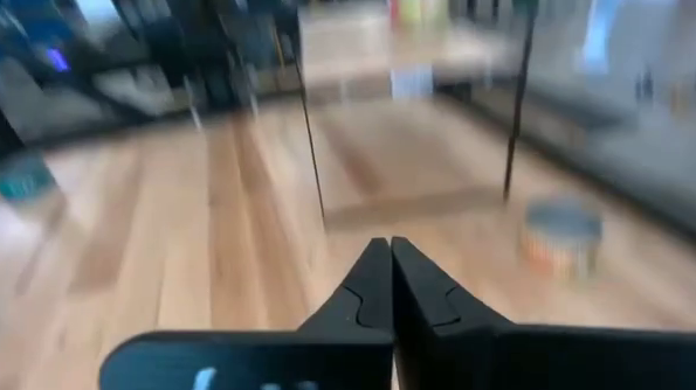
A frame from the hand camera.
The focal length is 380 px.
point (266,242) depth estimate = 394 millimetres
lens-to-point (169,186) distance = 512 millimetres
point (606,8) camera range = 2689 millimetres
